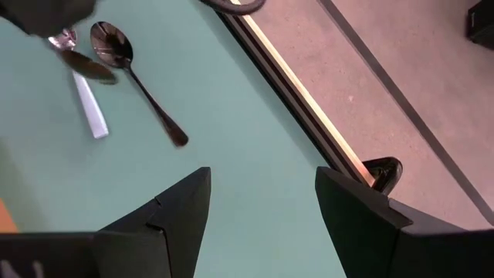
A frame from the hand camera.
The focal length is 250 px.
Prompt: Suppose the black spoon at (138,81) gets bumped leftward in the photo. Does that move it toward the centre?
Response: no

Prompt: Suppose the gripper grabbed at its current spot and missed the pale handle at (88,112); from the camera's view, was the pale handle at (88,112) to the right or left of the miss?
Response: left

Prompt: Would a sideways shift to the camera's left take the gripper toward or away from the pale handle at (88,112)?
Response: toward

